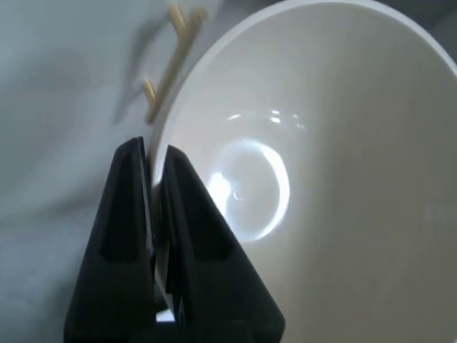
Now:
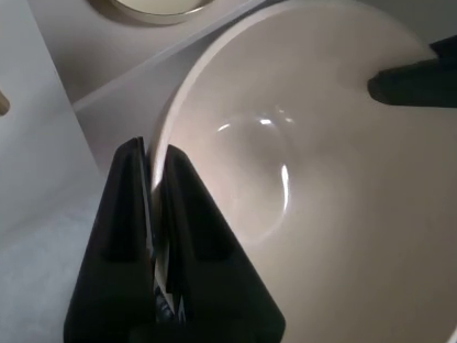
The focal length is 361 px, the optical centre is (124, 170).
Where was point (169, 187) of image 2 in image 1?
on the gripper
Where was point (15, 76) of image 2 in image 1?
[146, 108]
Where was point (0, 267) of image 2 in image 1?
[4, 244]
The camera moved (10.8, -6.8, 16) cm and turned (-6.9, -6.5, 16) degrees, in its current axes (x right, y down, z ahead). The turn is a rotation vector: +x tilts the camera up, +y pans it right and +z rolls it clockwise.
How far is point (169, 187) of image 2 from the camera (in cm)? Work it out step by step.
Match in image 1: it moves with the camera, so can't triangulate
Depth by eye ≈ 9.5 cm
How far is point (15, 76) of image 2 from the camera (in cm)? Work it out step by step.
Match in image 1: (146, 108)
Lens distortion: small
Corrected for the turn = (146, 108) rotated by (6.9, 6.5, -16) degrees = (163, 52)
Disparity in x = 163 - 15 = 148 px
Pixels from centre = 163 - 124 = 39 px
Depth = (focal length × move right - pixels from centre × move ahead) / disparity = (361 × 10.8 - 39 × 16) / 148 = (3898.8 - 624) / 148 = 3274.8 / 148 = 22.1 cm
